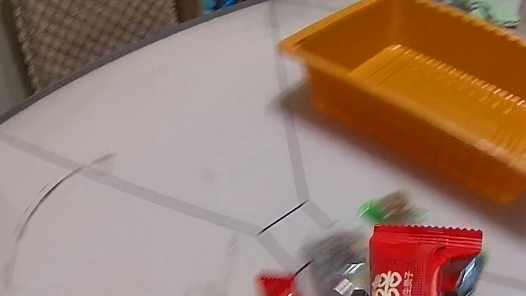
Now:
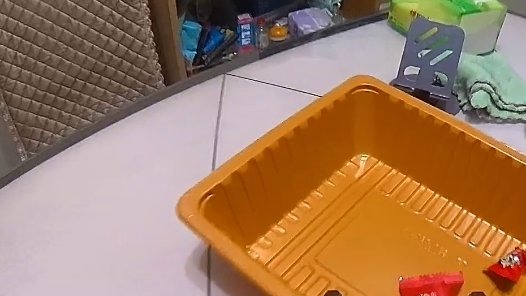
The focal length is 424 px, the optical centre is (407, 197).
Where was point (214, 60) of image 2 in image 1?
hidden
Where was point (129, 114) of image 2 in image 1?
[195, 24]
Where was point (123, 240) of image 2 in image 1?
[208, 97]
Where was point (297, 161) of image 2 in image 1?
[353, 37]
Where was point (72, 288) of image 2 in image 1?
[163, 131]
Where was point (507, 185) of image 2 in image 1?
[505, 57]
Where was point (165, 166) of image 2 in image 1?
[236, 53]
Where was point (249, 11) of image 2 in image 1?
out of view
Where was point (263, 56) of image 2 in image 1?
out of view
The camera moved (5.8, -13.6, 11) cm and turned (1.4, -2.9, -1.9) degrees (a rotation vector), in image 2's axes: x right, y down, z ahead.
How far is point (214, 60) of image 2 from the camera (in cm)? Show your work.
Same point in image 1: hidden, so can't triangulate
Depth by eye: about 90.1 cm
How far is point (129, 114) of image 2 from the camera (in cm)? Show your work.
Same point in image 1: (195, 24)
Lens distortion: too large to triangulate
Depth by eye: about 39.4 cm
